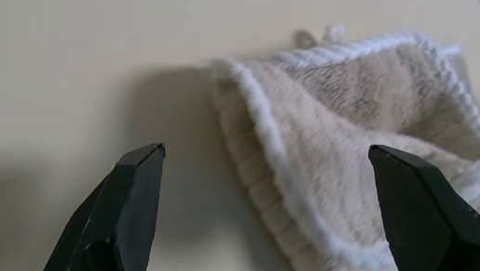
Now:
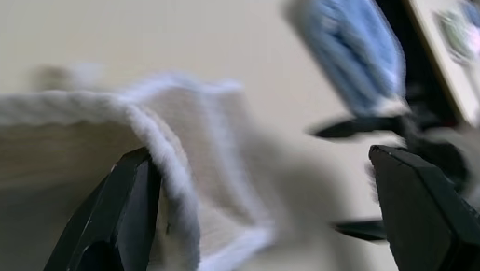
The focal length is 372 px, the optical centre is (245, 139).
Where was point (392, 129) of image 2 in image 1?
out of view
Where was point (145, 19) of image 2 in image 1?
out of view
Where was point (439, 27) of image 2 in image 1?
out of view
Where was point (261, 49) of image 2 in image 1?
[463, 28]
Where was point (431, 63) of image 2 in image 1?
out of view
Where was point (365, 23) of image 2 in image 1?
out of view
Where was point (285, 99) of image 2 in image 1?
out of view
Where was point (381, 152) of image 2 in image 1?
on the gripper
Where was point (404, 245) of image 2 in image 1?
on the gripper
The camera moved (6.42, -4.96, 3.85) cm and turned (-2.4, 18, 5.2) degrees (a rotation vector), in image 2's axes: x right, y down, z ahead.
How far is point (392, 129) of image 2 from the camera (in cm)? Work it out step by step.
Match in image 1: out of view, so can't triangulate
Estimated depth ≈ 30.5 cm
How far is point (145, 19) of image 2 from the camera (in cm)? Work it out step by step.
Match in image 1: out of view, so can't triangulate
Estimated depth ≈ 26.5 cm
